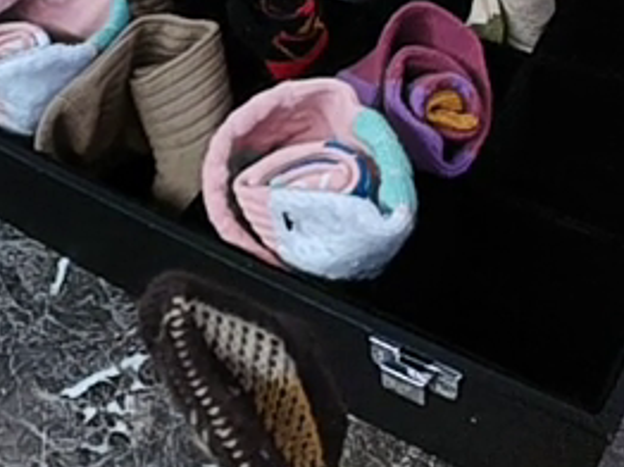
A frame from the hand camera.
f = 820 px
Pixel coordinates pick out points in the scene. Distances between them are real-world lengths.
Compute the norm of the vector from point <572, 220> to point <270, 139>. 11.8cm
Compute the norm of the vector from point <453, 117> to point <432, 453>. 12.5cm
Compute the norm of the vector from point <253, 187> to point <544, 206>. 11.3cm
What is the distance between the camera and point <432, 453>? 29.6cm
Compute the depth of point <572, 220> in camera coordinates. 30.0cm
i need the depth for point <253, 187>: 28.0cm
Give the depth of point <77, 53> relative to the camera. 32.7cm
